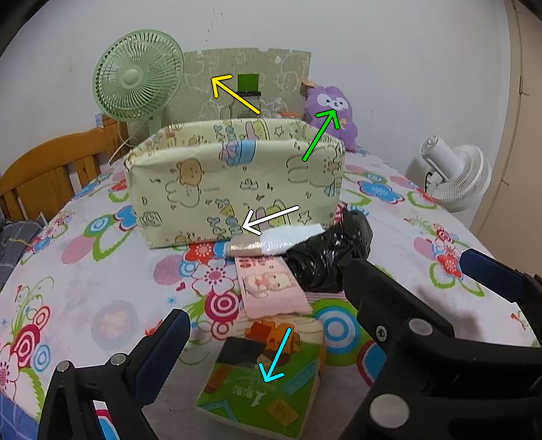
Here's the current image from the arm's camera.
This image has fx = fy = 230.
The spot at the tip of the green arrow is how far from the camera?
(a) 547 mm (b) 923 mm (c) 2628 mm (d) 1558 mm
(a) 547 mm
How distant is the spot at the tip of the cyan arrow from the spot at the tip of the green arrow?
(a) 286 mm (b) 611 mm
(b) 611 mm
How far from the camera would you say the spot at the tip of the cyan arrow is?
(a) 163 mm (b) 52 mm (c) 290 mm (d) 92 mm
(d) 92 mm
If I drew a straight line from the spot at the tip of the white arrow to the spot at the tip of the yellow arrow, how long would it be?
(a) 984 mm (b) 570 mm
(b) 570 mm
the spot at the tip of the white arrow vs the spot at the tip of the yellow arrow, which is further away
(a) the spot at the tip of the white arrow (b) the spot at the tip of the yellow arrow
(b) the spot at the tip of the yellow arrow
